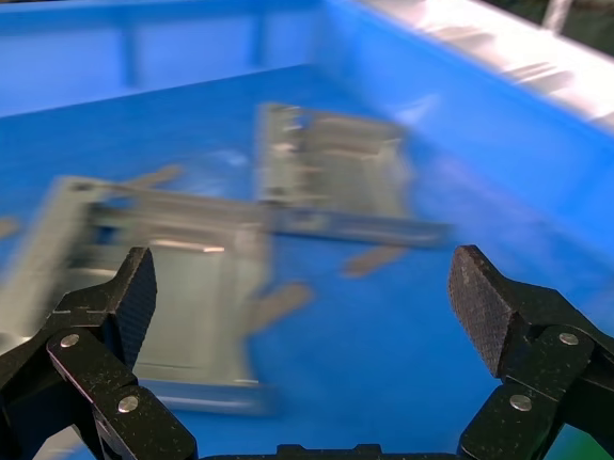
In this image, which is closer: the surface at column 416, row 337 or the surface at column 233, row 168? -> the surface at column 416, row 337
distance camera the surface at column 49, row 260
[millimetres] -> roughly 196mm
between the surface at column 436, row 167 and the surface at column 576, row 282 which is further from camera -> the surface at column 436, row 167
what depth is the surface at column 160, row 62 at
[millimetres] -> roughly 359mm
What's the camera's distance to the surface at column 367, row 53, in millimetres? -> roughly 410mm
